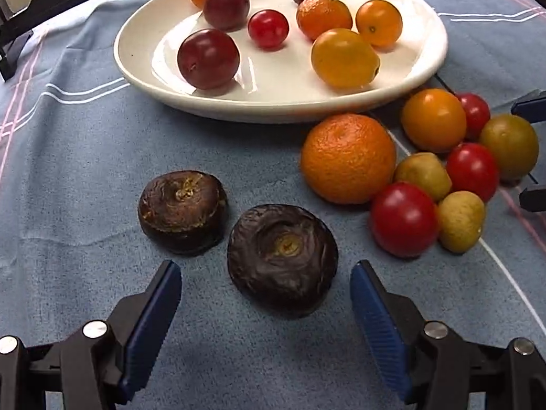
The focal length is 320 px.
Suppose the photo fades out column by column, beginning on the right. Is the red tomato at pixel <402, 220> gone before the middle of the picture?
yes
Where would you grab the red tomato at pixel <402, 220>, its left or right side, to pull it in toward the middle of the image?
left
